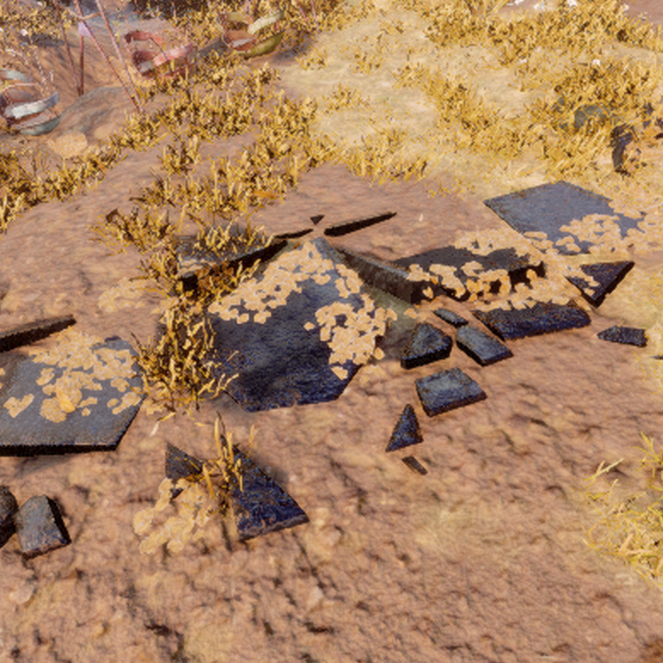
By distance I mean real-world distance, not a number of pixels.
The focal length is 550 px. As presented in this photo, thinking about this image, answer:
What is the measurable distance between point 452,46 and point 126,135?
7.98 metres

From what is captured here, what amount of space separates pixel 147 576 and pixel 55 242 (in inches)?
234

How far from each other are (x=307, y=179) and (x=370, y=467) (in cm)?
570

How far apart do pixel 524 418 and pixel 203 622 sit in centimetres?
357

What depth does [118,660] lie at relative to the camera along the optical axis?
4.28 metres

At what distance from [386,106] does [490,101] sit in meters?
2.06

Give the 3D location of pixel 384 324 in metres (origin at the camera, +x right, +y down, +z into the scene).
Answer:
(0.61, -0.09, 6.55)

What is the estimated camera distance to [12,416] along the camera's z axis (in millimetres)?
5794

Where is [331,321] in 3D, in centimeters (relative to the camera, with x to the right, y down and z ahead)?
(-2, -13, 662)

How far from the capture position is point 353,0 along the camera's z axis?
16.2 metres

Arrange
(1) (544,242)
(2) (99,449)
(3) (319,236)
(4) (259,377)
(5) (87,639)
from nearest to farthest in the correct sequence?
1. (5) (87,639)
2. (2) (99,449)
3. (4) (259,377)
4. (1) (544,242)
5. (3) (319,236)

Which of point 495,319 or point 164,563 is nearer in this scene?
point 164,563

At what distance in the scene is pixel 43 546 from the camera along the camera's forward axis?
4.80 meters

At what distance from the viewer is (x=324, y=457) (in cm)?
550

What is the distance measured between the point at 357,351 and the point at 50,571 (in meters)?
3.74

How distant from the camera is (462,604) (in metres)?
4.52

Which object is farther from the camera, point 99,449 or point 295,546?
point 99,449

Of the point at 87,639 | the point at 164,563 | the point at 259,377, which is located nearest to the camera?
the point at 87,639

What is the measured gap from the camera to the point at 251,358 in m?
6.35

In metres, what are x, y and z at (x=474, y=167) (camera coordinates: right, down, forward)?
(2.34, -2.73, 9.18)

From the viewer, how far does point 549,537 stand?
4879 millimetres

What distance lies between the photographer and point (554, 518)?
197 inches

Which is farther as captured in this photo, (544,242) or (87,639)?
(544,242)
